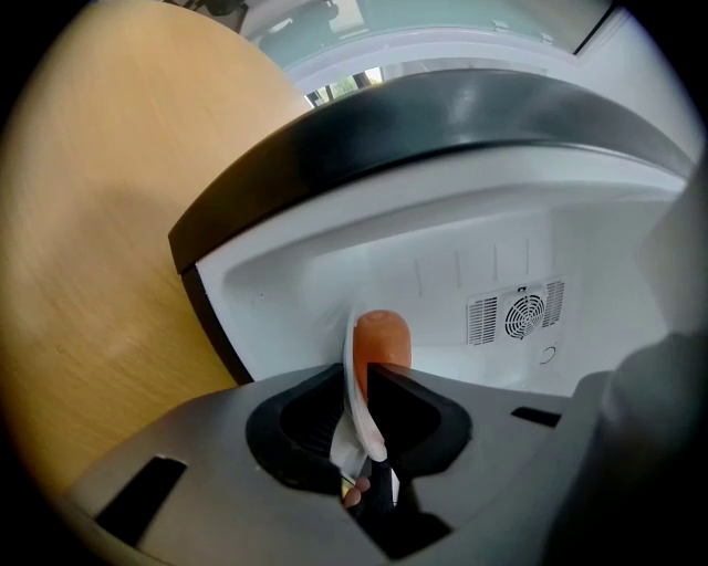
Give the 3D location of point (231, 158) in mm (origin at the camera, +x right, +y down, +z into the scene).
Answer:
(-114, -114, 113)

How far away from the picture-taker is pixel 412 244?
21.7 cm

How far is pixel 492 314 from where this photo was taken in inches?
8.63

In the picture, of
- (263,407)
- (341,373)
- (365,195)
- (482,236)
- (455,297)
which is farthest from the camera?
(455,297)

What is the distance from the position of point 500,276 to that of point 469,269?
5.4 centimetres

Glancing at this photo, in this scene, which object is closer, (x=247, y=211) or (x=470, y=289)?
(x=247, y=211)

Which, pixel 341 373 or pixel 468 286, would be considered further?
pixel 468 286

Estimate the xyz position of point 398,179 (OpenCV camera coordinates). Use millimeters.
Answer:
(9, -21, 30)

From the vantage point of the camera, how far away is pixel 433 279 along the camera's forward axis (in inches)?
8.89

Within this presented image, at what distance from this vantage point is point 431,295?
234 millimetres

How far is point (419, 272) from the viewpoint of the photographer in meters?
0.227

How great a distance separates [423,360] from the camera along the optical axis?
0.898 ft

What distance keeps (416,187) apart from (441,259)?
0.213 m

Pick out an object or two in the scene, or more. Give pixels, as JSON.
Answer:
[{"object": "thin white plate", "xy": [357, 410]}]

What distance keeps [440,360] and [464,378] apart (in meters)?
0.075

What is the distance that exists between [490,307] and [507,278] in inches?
2.07

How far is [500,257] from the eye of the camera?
0.192 metres

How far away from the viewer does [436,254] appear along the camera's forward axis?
214mm
